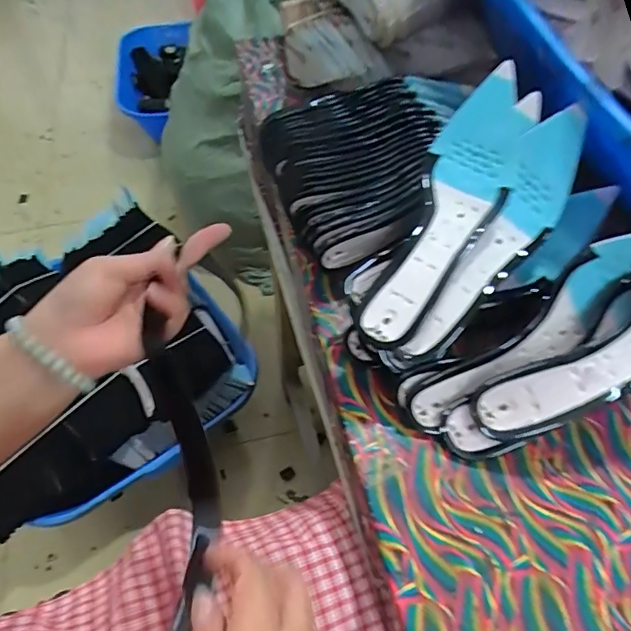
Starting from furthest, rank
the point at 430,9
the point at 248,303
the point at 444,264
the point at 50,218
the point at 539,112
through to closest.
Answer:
the point at 50,218 → the point at 248,303 → the point at 430,9 → the point at 539,112 → the point at 444,264

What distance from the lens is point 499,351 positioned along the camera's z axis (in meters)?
0.377

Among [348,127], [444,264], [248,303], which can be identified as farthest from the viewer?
[248,303]

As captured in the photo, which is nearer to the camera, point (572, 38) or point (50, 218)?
point (572, 38)

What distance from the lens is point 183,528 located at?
42.5 centimetres

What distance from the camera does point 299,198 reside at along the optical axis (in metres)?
0.499

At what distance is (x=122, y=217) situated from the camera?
1.189 m

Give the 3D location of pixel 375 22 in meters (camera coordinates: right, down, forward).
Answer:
(0.073, -0.358, 0.600)

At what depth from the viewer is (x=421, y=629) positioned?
1.038 ft

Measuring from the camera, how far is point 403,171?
1.598 ft

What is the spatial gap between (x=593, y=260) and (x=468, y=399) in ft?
0.462

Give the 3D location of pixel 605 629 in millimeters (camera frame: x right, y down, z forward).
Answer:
(190, 206, 321)

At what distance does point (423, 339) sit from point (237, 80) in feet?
3.238

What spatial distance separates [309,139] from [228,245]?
795 millimetres

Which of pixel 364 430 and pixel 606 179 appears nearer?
pixel 364 430

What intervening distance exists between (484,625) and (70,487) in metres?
0.807

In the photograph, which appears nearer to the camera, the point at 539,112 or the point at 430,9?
the point at 539,112

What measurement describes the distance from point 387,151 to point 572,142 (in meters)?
0.173

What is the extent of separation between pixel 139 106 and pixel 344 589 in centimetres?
214.5

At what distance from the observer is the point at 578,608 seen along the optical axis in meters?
0.328

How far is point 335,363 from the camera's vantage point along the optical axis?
0.431 metres

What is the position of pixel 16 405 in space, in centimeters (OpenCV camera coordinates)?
(-18.2, 5.5, 30.0)

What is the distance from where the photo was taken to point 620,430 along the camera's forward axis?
39.9 centimetres
